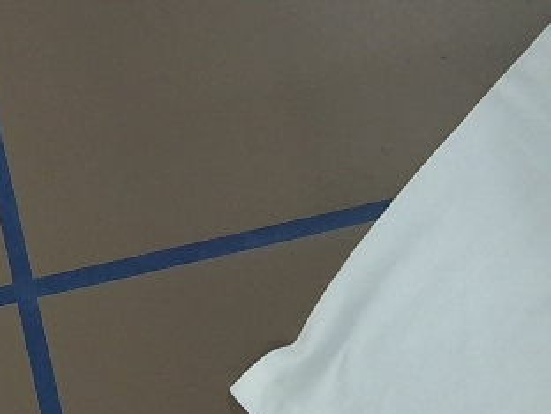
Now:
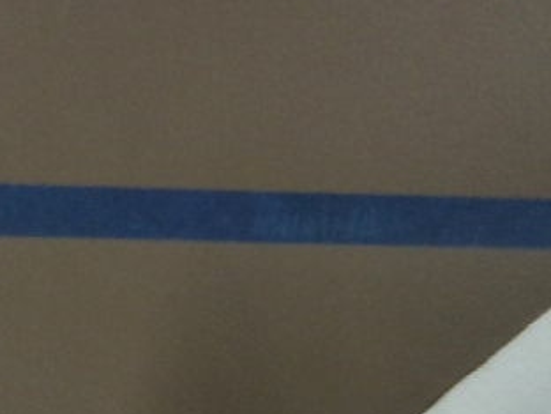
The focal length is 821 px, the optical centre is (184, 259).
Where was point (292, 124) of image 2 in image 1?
[247, 206]
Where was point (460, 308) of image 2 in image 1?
[325, 254]
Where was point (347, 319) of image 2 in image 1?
[287, 268]
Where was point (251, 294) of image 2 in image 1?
[251, 268]
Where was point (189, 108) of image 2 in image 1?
[210, 210]
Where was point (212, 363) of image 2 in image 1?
[244, 295]
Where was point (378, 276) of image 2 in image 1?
[293, 250]
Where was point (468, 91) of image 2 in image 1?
[305, 179]
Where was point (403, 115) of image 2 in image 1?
[285, 193]
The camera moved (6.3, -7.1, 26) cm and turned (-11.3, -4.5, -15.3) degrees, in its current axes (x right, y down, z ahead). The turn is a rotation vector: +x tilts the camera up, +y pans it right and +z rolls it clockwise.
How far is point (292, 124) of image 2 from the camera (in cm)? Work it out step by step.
Same point in image 1: (247, 206)
Lens distortion: small
Without the rotation = (247, 206) rotated by (11.3, 4.5, 15.3) degrees = (349, 68)
Shift in x = 349 - 292 = 57 px
Pixels from centre = 349 - 184 = 165 px
Depth = (focal length · move right - pixels from centre · move ahead) / shift = (821 · 6.3 - 165 · 26) / 57 = (5172.3 - 4290) / 57 = 882.3 / 57 = 15.5 cm
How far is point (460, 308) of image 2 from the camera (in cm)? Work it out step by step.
Same point in image 1: (325, 254)
Lens distortion: small
Without the rotation = (325, 254) rotated by (11.3, 4.5, 15.3) degrees = (413, 138)
Shift in y = 138 - 308 = -170 px
Pixels from centre = 138 - 259 = -121 px
Depth = (focal length · move down - pixels from centre · move ahead) / shift = (821 · (-7.1) - (-121) · 26) / (-170) = (-5829.1 - (-3146)) / (-170) = -2683.1 / (-170) = 15.8 cm
